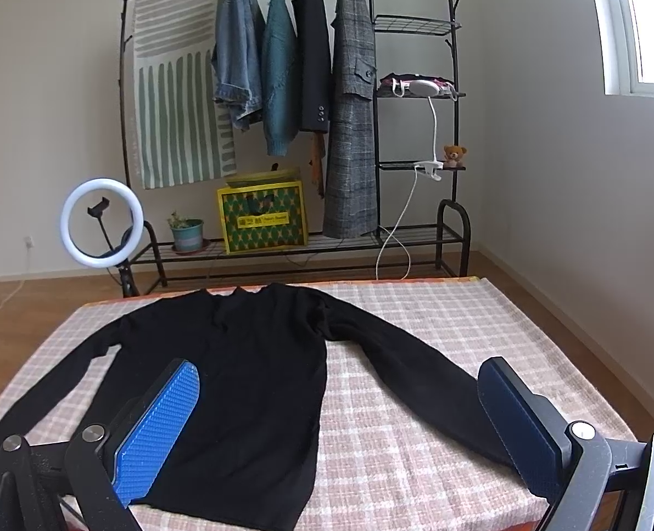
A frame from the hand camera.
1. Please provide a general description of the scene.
A black long-sleeved garment lies spread on a checked cloth, with two gripper arms bearing blue pads in the foreground. Behind it, a black metal rack holds hanging garments, a potted plant, a green and yellow box and a small teddy bear. A ring light stands to the left, and part of a window is visible at the upper right.
2. Quick one: the checked pink table cover near (401,447) or point (179,400), which is farther out from the camera? Answer in a sentence.
Checking point (179,400) against the checked pink table cover near (401,447), the farther from the camera turns out to be the checked pink table cover near (401,447).
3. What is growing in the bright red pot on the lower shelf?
The pot is blue-grey, not red; it holds a small green plant.
4. Work out how far the checked pink table cover near (401,447) is from the black long-sleeved sweater near (253,381). Answer in a sentence.
The segment joining the checked pink table cover near (401,447) and the black long-sleeved sweater near (253,381) has a length of 25.2 centimetres.
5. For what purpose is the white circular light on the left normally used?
It is normally used to provide even lighting for photography or video recording.
